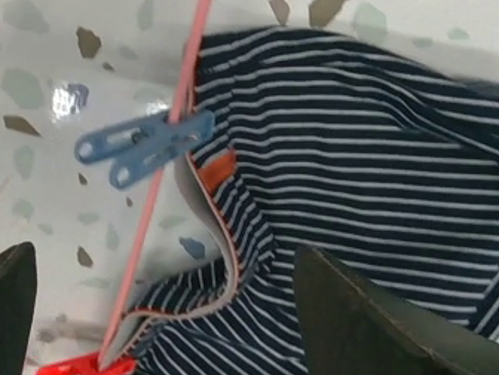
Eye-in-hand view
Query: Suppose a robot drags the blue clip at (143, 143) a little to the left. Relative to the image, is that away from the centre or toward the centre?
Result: away from the centre
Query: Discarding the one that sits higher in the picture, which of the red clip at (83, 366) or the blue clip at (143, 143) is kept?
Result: the red clip
